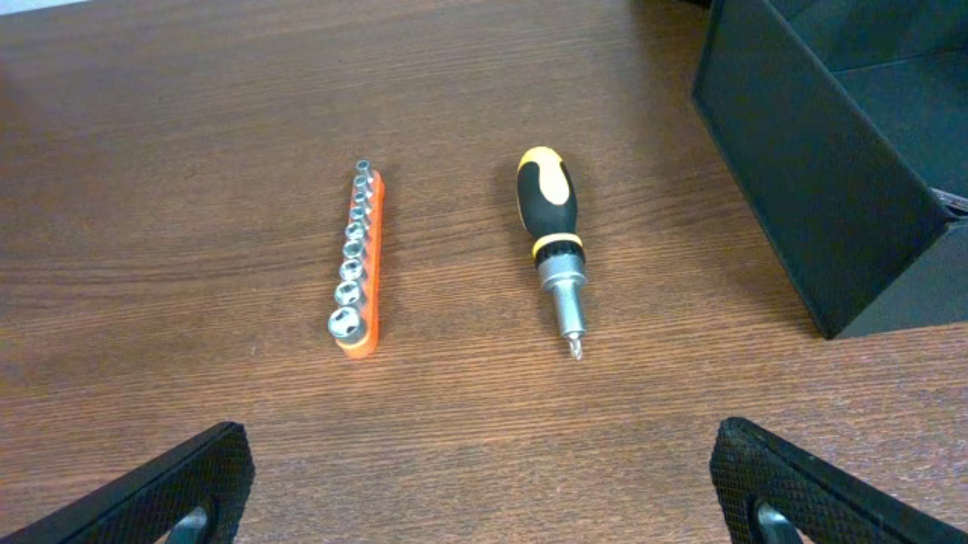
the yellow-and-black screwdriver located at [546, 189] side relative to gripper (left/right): right
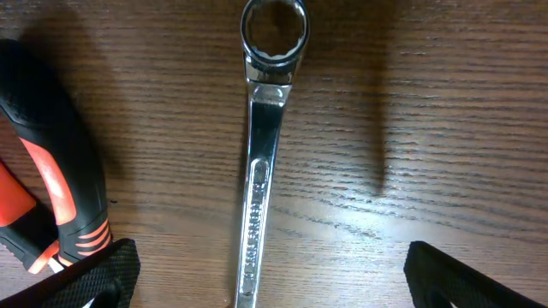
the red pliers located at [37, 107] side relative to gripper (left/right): left
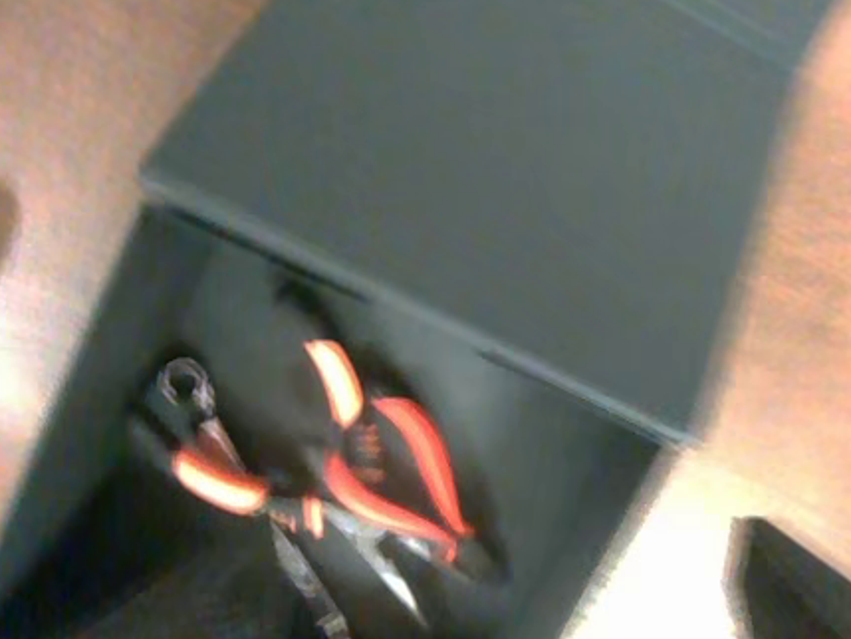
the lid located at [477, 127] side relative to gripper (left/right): left
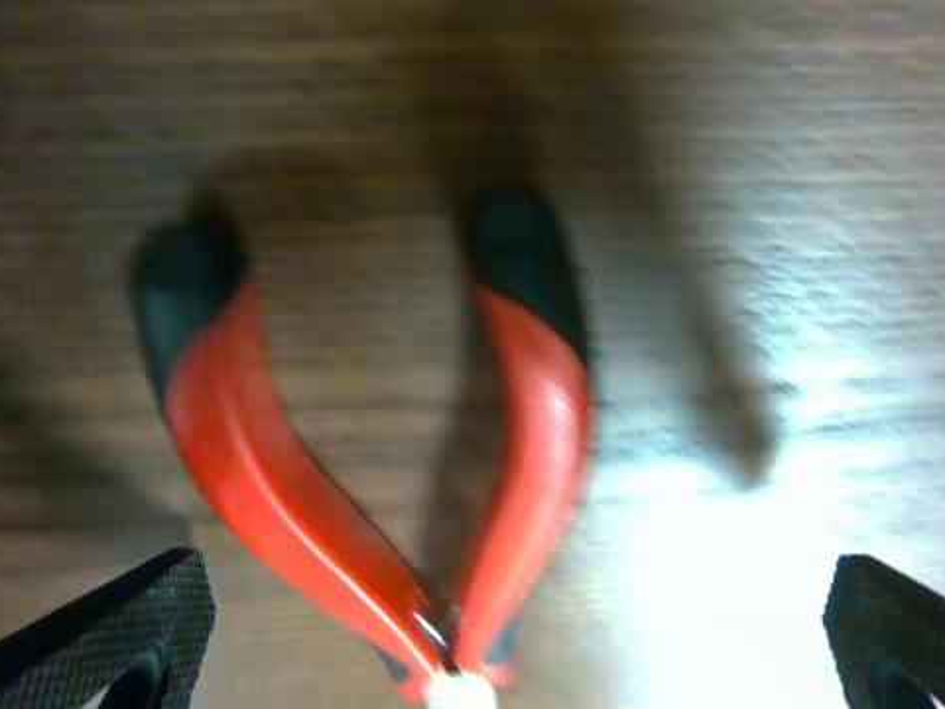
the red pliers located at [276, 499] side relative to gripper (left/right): left
